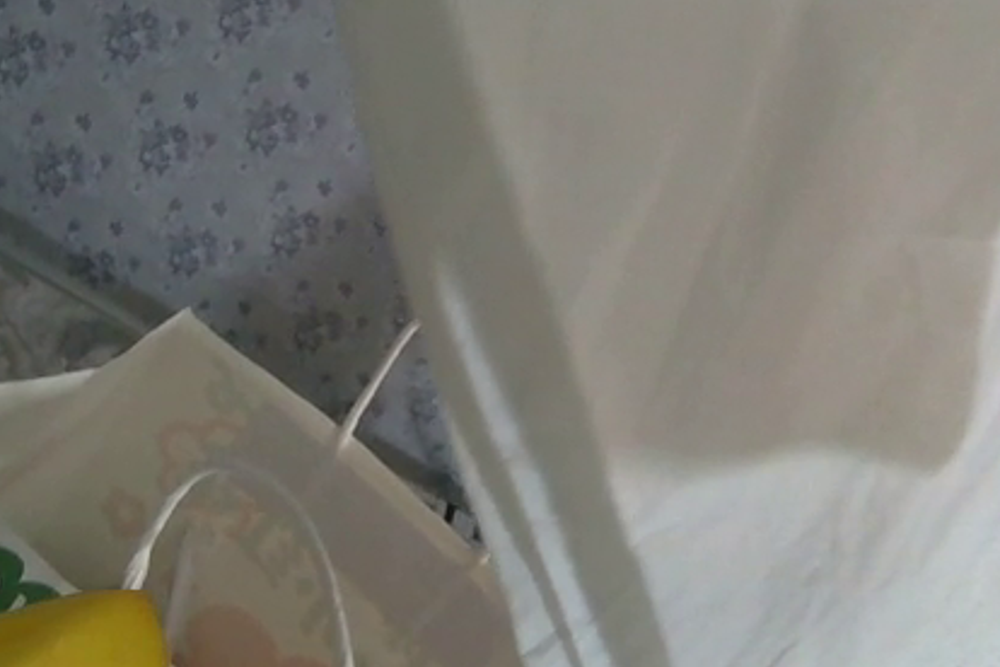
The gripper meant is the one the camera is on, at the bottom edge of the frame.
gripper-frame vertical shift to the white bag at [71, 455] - 14 centimeters down
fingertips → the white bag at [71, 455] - 33 centimeters
